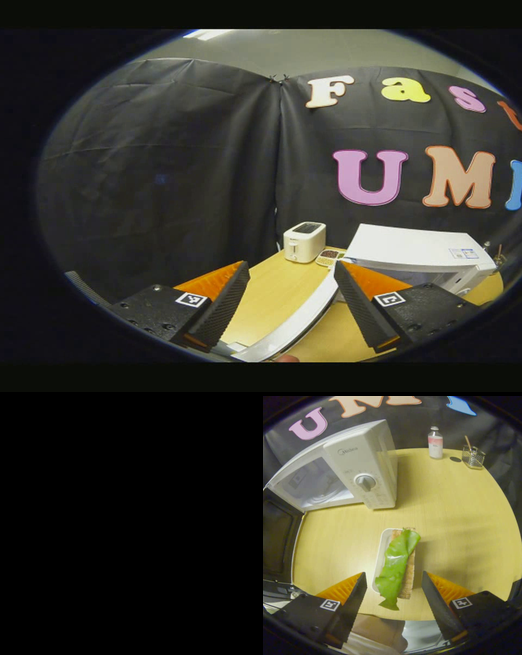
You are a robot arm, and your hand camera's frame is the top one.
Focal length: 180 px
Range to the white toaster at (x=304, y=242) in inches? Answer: approx. 23.8 in
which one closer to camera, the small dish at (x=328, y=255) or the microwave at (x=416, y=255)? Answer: the microwave
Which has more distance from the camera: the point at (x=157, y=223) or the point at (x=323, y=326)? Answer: the point at (x=157, y=223)
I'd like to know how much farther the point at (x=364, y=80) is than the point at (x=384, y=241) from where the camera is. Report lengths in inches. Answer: approx. 7.7 in
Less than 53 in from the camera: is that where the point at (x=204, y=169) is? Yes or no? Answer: yes
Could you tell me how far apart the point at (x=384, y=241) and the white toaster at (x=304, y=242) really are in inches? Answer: approx. 12.6 in
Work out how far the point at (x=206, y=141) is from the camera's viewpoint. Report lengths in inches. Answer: approx. 25.8 in
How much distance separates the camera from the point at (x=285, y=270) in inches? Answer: approx. 24.1 in
